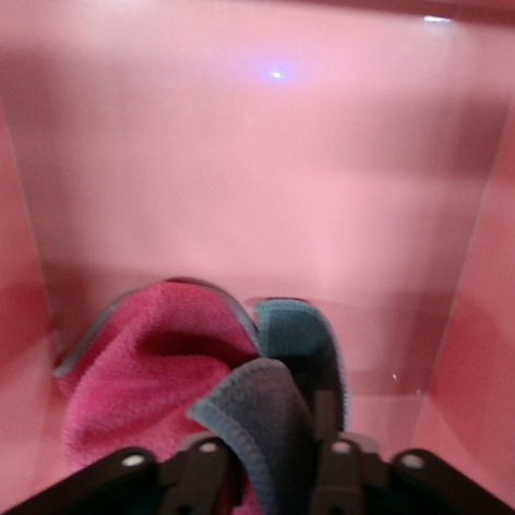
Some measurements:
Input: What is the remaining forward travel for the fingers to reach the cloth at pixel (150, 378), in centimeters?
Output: 2.5 cm.
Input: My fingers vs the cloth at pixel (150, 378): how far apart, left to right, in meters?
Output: Left: 0.063 m.
